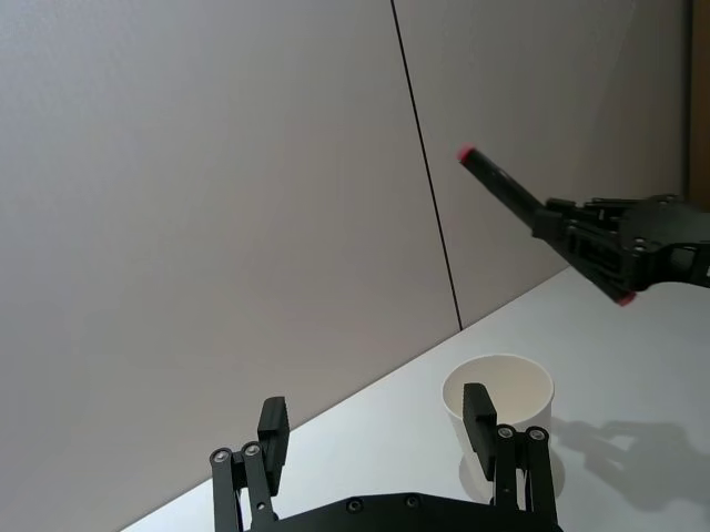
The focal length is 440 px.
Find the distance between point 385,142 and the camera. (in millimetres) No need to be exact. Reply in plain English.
523mm, roughly.
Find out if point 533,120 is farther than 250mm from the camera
yes
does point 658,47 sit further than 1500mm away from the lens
no
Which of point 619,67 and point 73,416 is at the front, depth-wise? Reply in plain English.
That would be point 73,416.
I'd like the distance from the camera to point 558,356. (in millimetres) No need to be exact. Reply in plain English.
Approximately 536mm.
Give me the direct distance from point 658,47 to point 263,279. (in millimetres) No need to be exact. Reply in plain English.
Roughly 766mm.
